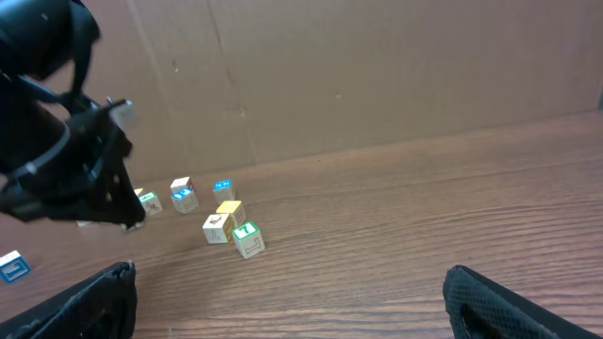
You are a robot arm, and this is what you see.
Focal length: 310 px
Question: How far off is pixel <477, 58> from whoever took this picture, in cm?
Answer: 53.6 centimetres.

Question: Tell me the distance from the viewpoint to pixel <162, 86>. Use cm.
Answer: 59.2 centimetres.

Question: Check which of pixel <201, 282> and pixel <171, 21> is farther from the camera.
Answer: Pixel <171, 21>.

